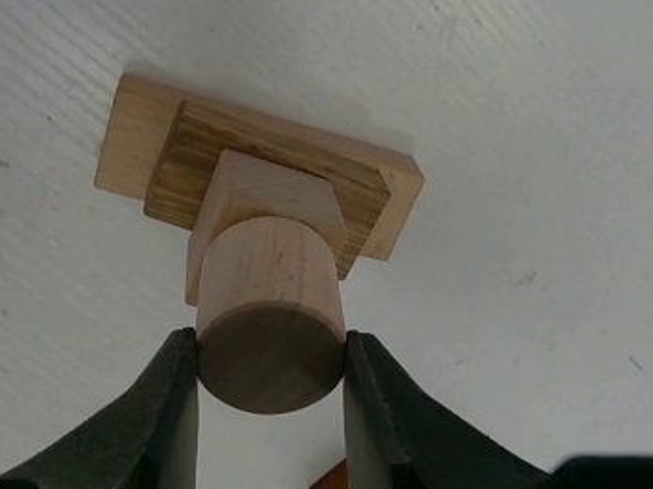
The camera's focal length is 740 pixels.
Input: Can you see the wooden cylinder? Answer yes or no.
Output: yes
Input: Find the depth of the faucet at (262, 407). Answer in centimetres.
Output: I don't see a faucet.
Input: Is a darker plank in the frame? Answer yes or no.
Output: yes
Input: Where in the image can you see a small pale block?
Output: (256, 200)
